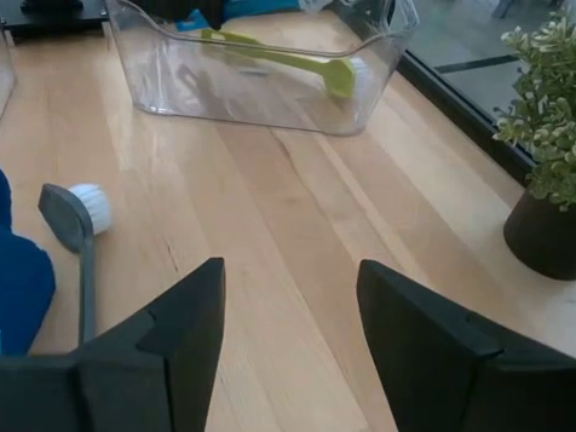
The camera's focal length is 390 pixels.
To aim straight at the plant at pixel (x=574, y=116), how far up or down in the gripper frame should the gripper travel (cm)? Round it. Say it as you would aloud.
up by three centimetres
What's the lateral misalignment of the plant at pixel (x=574, y=116) relative to the jaws (cm)? Round it. Say it as you would aloud.
right by sixteen centimetres
